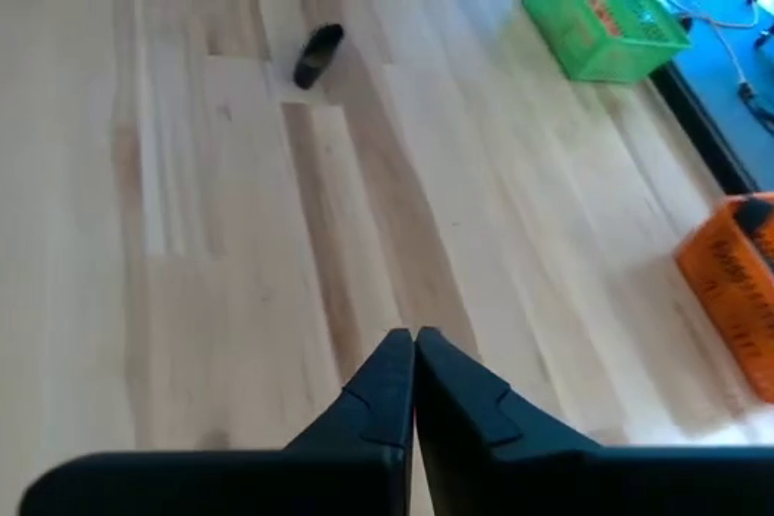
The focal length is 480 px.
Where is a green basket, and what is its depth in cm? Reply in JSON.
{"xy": [615, 46], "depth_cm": 41.5}
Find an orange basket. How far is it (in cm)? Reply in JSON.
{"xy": [762, 272], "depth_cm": 31.5}
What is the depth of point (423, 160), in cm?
34.1
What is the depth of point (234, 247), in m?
0.263
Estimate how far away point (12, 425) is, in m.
0.194
